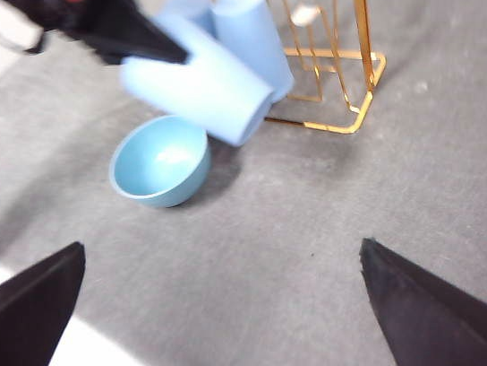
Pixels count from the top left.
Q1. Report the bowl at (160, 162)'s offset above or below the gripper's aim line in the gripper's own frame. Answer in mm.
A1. 118mm down

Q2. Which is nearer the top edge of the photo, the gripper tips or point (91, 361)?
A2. the gripper tips

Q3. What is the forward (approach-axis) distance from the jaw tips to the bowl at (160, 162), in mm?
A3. 365mm

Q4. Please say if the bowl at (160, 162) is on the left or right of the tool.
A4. left

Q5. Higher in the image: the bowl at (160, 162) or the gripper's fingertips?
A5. the bowl at (160, 162)

